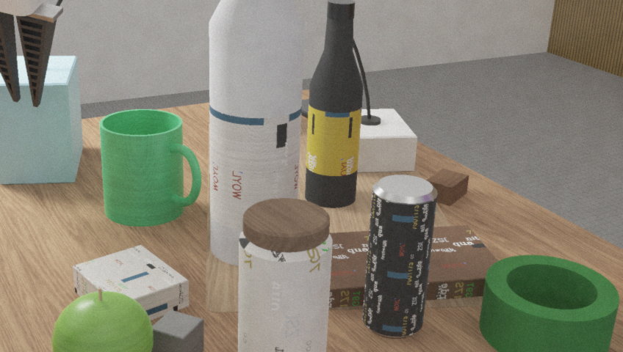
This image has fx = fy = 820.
The box located at 135,280 lies at roughly twenty-eight inches from the camera.
The bottle located at 334,114 lies at roughly thirty-five inches from the camera.
The jar located at 284,277 lies at roughly twenty-three inches from the camera.
